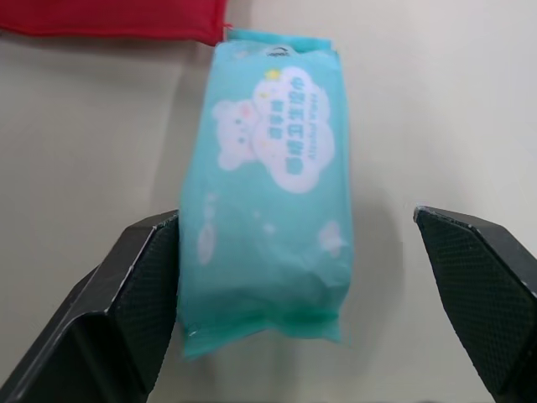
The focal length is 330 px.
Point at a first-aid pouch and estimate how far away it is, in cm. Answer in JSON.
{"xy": [265, 220], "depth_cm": 8.1}
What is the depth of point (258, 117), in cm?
9.4
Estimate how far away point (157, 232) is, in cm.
7.5
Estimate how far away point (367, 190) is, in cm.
11.2
